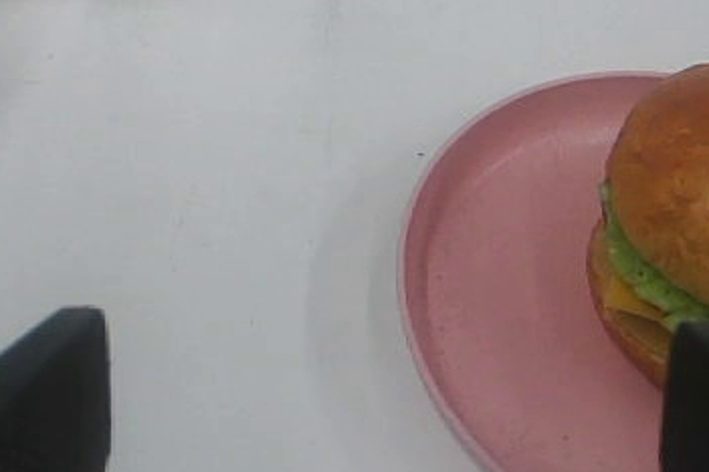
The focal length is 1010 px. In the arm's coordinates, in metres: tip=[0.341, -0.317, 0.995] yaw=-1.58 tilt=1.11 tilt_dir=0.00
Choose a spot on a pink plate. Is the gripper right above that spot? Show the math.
Pink plate: at (497, 283)
Where the gripper would land: below the image
Gap right in the image ≈ 0.042 m
Gap up in the image ≈ 0.166 m
Image right, in the arm's axes = (cos(yaw), sin(yaw)) = (cos(-1.58), sin(-1.58)) = (-0.009, -1.000)
Image up, in the arm's axes = (-sin(yaw), cos(yaw)) = (1.000, -0.009)
Move = gap right * image right + gap up * image up = 0.042 * (-0.009, -1.000) + 0.166 * (1.000, -0.009) = (0.166, -0.043) m
Goal = tip + move = (0.341, -0.317) + (0.166, -0.043) = (0.507, -0.360) m
Distance to move = sqrt(0.166^2 + (-0.043)^2) = 0.171 m
Lined up (within 0.02 m)? 0.171 >= 0.02, so no
